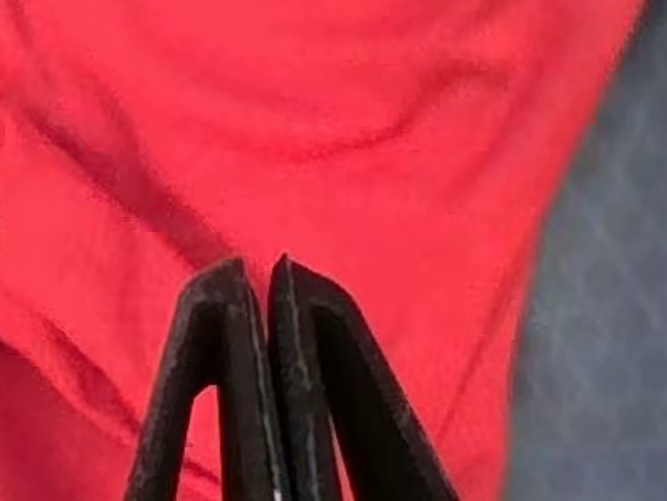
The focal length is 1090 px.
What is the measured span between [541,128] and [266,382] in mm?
79

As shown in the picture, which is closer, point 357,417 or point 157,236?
point 357,417

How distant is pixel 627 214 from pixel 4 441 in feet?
0.336

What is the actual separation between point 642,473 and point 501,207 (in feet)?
0.144

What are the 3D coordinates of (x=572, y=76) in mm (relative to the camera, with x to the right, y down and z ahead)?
(34, -26, 166)

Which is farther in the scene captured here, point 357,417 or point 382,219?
point 382,219

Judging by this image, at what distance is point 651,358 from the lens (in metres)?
0.165

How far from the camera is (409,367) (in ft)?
0.547

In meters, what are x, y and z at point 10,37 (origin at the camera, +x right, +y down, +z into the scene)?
(-0.053, -0.035, 0.171)

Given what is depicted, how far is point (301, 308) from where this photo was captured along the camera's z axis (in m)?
0.113

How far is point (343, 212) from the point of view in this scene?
0.172m

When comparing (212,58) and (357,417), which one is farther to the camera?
(212,58)

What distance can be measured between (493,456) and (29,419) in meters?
0.074

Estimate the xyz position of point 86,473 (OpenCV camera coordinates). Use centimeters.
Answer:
(-4.2, 3.7, 17.4)

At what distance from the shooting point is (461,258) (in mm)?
167

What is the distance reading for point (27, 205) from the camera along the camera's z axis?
0.166 m

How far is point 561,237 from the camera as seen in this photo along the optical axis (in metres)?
0.169

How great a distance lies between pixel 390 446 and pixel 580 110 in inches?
3.25

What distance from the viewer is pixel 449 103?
6.74 inches

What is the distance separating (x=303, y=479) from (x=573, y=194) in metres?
0.089

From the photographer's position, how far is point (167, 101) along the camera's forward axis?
0.562 feet
